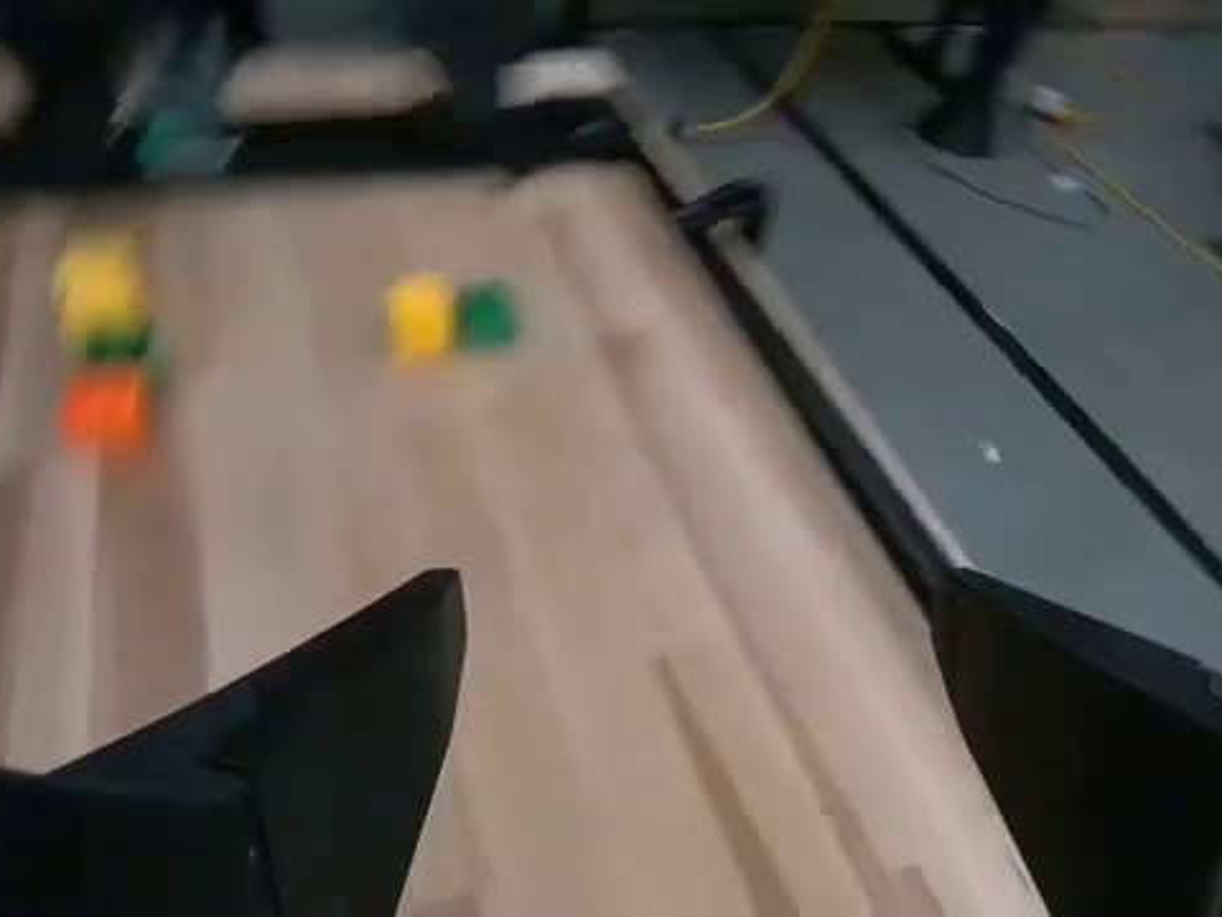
To sit at the horizontal centre of the frame, the small orange block located at column 103, row 411 should move right.
The green block located at column 490, row 317, when compared with the small orange block located at column 103, row 411 in the photo, sits on the right.
For the yellow block located at column 426, row 294 to get to the small orange block located at column 103, row 411, it must be dragged across the image to the left.
